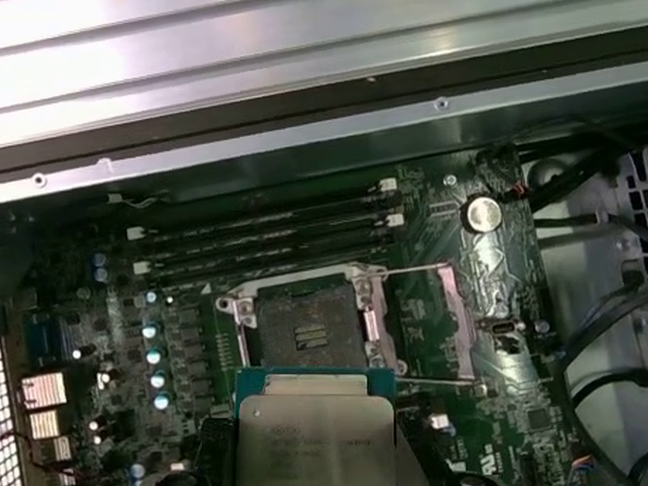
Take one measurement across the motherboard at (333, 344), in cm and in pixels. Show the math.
Real span ≈ 29.6 cm
Edges: (30, 378), (549, 320)
Apparent span = √((549 − 30)² + (378 − 320)²) = 522 px
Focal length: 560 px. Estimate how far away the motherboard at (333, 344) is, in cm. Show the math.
Depth = focal length × real span ÷ apparent span = 560 × 29.6 ÷ 522 = 31.8 cm
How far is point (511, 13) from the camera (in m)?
0.36
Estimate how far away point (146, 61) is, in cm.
36.5
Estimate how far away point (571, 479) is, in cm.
31.9
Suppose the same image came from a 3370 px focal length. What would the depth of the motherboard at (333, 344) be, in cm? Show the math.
Depth = focal length × real span ÷ apparent span = 3370 × 29.6 ÷ 522 = 191.1 cm
